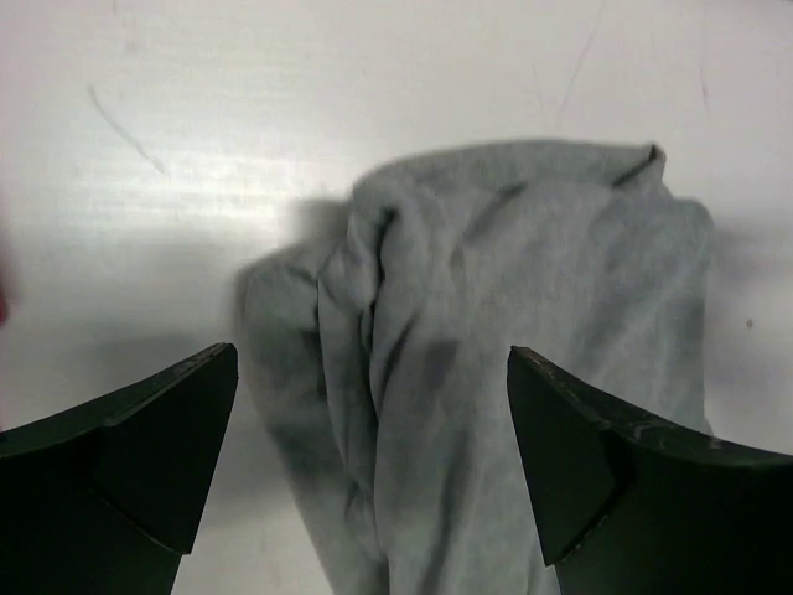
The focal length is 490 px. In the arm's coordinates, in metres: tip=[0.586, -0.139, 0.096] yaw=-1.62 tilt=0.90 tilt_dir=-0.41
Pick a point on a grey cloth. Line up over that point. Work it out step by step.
Grey cloth: at (558, 248)
Where the gripper would land: (322, 335)
Error right in the picture ~ 0.109 m
Error up in the picture ~ 0.036 m
Picture right, in the arm's axes = (cos(yaw), sin(yaw)) = (cos(-1.62), sin(-1.62)) = (-0.049, -0.999)
Picture up, in the arm's axes = (-sin(yaw), cos(yaw)) = (0.999, -0.049)
Move = error right * picture right + error up * picture up = 0.109 * (-0.049, -0.999) + 0.036 * (0.999, -0.049) = (0.031, -0.111) m
Target = tip + move = (0.586, -0.139) + (0.031, -0.111) = (0.617, -0.250) m
Length of the move = sqrt(0.031**2 + (-0.111)**2) = 0.115 m
Lined up already (within 0.02 m)? 0.115 >= 0.02, so no
